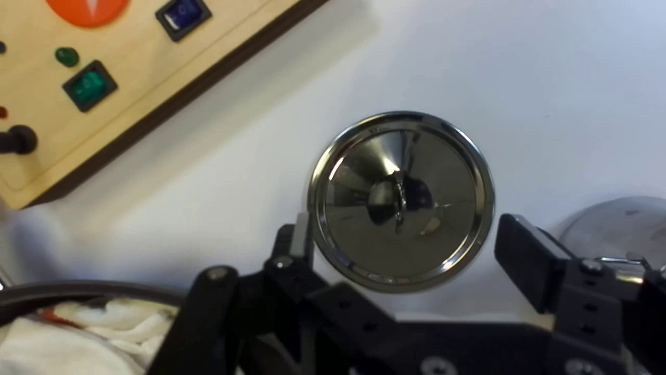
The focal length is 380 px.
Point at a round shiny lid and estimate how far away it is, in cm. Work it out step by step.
Pixel: (447, 229)
Opposite edges: (381, 113), (420, 290)
Span in pixels = √((420 - 381)² + (290 - 113)²) = 181 px
Actual span ≈ 9.5 cm
Depth = focal length × actual span / span in pixels = 380 × 9.5 / 181 = 19.9 cm
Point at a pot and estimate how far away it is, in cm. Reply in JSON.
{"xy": [618, 229], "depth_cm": 17.4}
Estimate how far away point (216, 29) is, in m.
0.175
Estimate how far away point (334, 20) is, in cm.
19.5
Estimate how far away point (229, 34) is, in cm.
17.4
